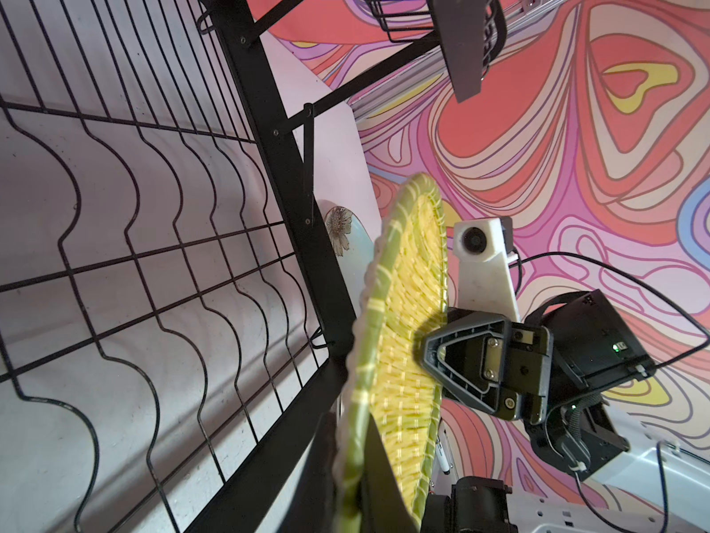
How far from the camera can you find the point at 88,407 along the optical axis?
0.160 metres

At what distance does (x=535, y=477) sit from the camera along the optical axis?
67.1 centimetres

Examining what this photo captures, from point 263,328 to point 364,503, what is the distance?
24.3 centimetres

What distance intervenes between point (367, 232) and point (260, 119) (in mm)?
347

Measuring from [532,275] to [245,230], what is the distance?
2.022 ft

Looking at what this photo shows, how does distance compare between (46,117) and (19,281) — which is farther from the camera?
(46,117)

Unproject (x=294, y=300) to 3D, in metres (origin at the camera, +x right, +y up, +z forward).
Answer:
(-0.068, -0.036, 0.332)

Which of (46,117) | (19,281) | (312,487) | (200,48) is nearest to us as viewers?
(312,487)

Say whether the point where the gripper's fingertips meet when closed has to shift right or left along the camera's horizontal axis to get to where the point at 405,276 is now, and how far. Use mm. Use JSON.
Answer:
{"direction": "right", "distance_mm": 31}

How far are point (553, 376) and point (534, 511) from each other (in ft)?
0.759

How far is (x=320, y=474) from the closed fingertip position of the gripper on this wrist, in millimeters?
27

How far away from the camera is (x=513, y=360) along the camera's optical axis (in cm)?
22.6

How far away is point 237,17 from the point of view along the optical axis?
0.304 meters

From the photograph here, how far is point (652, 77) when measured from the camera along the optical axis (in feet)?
1.856

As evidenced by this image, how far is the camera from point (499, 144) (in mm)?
675

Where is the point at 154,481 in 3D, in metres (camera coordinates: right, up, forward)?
(-0.125, -0.125, 0.182)

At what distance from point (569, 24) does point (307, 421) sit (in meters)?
0.834

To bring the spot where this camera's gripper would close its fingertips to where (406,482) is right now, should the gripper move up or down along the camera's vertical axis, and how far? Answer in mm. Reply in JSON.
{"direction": "down", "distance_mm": 62}

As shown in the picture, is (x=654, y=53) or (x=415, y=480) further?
(x=654, y=53)

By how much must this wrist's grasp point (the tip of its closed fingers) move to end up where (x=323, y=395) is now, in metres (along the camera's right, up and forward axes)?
(-0.026, -0.066, 0.190)

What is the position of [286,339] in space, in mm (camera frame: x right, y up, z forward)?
(-71, -70, 305)

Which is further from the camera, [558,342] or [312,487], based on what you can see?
[558,342]

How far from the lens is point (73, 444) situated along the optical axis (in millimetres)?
154

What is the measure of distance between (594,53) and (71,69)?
82.2cm

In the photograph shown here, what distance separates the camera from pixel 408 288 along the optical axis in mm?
166

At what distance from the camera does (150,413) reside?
0.617 ft

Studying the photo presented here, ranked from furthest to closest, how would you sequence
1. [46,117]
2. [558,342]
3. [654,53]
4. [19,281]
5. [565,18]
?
[565,18] > [654,53] > [558,342] > [46,117] > [19,281]
